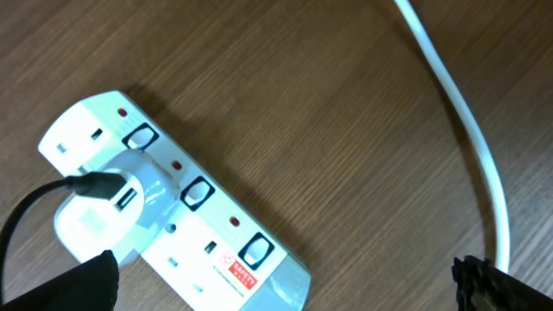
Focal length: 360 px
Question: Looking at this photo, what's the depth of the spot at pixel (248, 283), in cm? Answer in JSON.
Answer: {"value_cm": 22.6}

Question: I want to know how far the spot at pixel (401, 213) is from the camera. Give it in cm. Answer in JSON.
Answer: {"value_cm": 25.0}

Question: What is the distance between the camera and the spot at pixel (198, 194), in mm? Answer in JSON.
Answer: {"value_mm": 237}

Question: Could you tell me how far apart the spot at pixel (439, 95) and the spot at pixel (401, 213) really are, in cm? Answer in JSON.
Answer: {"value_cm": 9.3}

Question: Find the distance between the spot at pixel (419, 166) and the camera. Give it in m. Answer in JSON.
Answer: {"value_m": 0.253}

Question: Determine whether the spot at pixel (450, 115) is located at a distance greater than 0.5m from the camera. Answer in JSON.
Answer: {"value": false}

